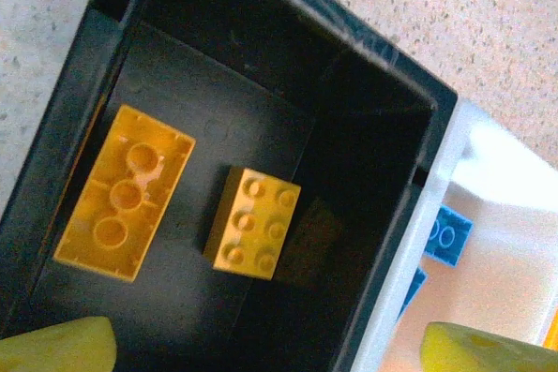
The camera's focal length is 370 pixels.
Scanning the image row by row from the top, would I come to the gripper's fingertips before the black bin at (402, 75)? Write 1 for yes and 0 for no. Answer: 0.
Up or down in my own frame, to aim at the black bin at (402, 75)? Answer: Up.
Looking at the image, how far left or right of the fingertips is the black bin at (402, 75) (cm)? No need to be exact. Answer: Right 5 centimetres.
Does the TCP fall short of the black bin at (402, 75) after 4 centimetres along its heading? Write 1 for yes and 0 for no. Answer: 1
